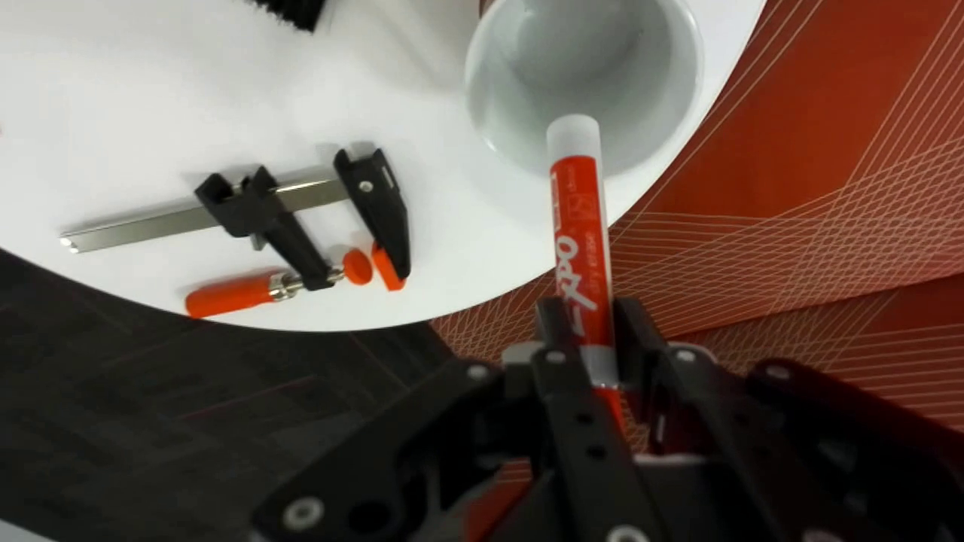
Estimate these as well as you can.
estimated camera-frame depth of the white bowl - 11.0 inches
